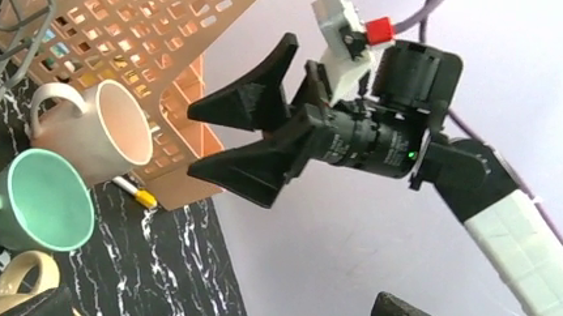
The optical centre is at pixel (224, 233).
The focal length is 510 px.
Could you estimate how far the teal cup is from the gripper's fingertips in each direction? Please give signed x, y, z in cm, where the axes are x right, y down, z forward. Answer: -16.1, -4.2, 29.8
